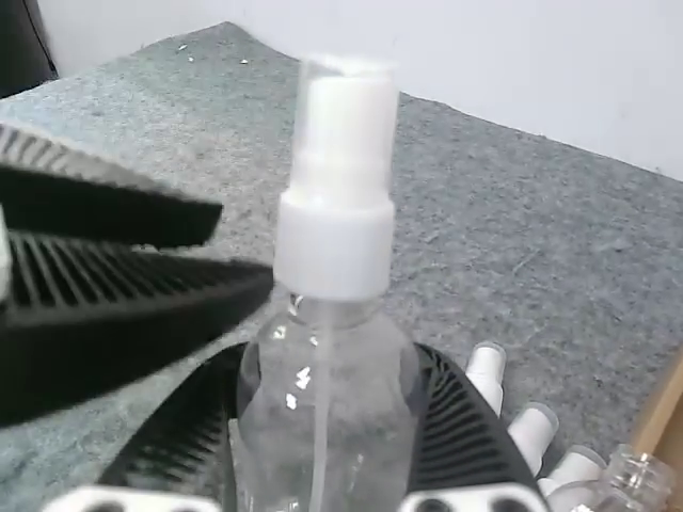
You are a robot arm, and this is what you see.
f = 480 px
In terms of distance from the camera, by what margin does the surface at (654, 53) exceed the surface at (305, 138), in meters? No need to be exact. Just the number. 0.35
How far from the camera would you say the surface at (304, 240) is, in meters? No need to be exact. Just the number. 0.09
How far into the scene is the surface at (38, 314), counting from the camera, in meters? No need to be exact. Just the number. 0.08
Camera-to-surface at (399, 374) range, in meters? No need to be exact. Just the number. 0.11
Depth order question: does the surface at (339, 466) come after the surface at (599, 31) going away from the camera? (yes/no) No
